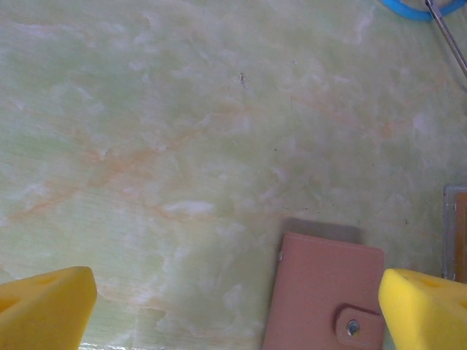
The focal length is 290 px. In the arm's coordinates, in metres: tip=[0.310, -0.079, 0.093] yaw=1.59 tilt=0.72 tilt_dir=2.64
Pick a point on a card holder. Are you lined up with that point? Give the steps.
Card holder: pixel (325, 292)
Going straight down, the gripper lands at: (182, 237)
Gap right in the image ≈ 0.089 m
Gap up in the image ≈ -0.037 m
Image right, in the arm's axes = (cos(yaw), sin(yaw)) = (cos(1.59), sin(1.59)) = (-0.019, 1.000)
Image up, in the arm's axes = (-sin(yaw), cos(yaw)) = (-1.000, -0.019)
Move = gap right × image right + gap up × image up = 0.089 × (-0.019, 1.000) + (-0.037) × (-1.000, -0.019) = (0.035, 0.090) m
Target = tip + move = (0.310, -0.079) + (0.035, 0.090) = (0.345, 0.011) m
Length of the move = √(0.035² + 0.090²) = 0.097 m
Lined up (within 0.02 m)? 0.097 ≥ 0.02, so no
